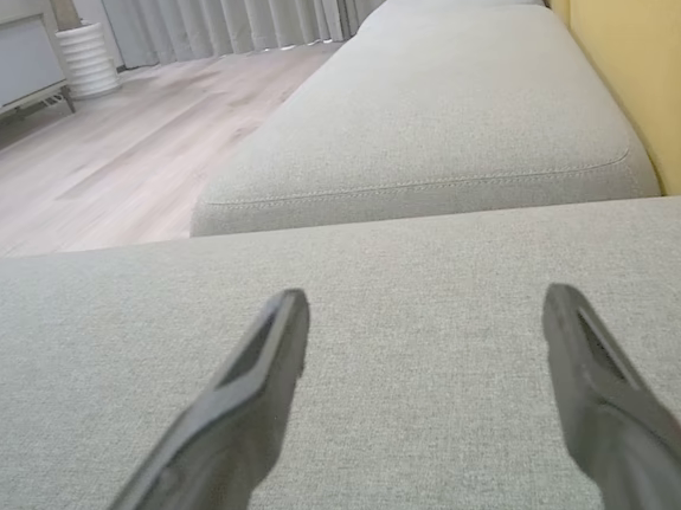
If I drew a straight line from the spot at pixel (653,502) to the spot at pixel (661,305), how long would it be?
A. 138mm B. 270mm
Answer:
B
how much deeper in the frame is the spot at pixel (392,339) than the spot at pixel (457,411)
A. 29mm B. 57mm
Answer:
B
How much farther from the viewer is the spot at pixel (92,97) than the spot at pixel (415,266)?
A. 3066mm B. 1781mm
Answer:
A
